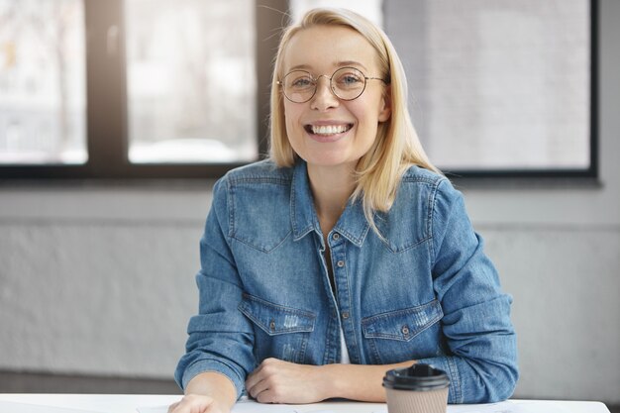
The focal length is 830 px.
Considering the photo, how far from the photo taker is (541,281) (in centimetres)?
342

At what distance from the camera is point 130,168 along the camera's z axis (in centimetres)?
383

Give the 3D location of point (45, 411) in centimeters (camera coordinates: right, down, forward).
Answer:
(-42, 32, 131)

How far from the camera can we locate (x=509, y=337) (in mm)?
1476

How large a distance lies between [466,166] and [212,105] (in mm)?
1193

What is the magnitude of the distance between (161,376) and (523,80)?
205cm

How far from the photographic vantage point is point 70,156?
3.96 metres

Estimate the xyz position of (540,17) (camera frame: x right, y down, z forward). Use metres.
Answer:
(0.94, -0.77, 3.41)

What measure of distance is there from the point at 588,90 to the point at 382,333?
7.24 ft

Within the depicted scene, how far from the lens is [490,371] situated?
56.6 inches

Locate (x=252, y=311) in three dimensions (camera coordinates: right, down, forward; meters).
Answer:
(-0.11, 0.20, 1.59)

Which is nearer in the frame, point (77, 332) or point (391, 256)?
point (391, 256)

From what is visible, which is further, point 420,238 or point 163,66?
point 163,66

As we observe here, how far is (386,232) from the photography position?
1545mm

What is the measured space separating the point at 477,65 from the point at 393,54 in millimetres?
2015

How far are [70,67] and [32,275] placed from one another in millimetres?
1002

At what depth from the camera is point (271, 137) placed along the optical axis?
1684 mm

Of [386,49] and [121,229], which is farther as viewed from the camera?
[121,229]

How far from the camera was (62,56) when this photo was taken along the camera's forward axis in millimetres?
3959

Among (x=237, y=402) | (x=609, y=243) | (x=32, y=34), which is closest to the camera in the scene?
(x=237, y=402)

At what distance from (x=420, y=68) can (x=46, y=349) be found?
2.17 meters

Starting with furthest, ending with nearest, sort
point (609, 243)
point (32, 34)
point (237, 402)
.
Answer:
point (32, 34)
point (609, 243)
point (237, 402)

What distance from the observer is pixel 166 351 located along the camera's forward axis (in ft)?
12.4
